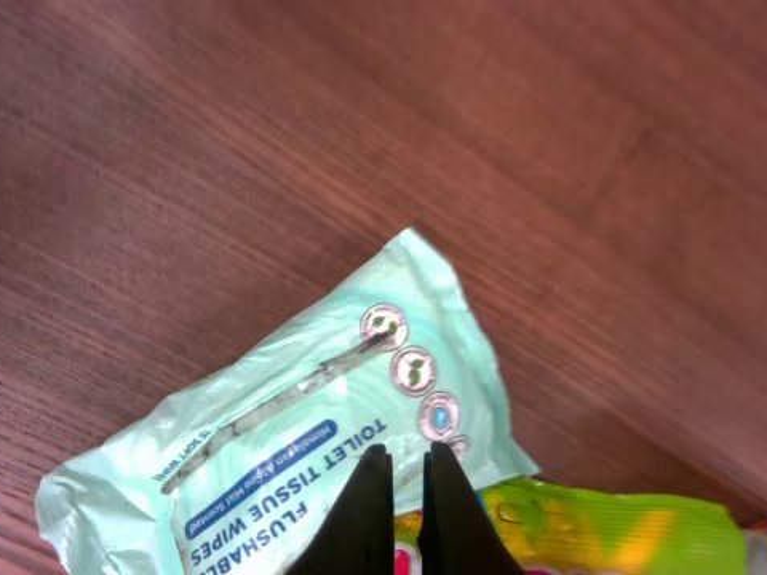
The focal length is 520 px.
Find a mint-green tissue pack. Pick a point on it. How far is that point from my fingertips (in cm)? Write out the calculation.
Where the fingertips would meet: pixel (406, 472), depth ≈ 9.5 cm
Mint-green tissue pack: pixel (203, 494), depth ≈ 14.1 cm
Ahead = object depth − fingertip depth = 14.1 − 9.5 = 4.6 cm
Right of the fingertips ≈ -5.6 cm
Down from the fingertips ≈ 2.3 cm
Total distance = √(ahead² + right² + down²) = √(4.6² + (-5.6)² + 2.3²) = 7.6 cm
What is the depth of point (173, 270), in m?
0.16
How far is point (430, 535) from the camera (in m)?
0.06
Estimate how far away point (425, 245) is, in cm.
17.6
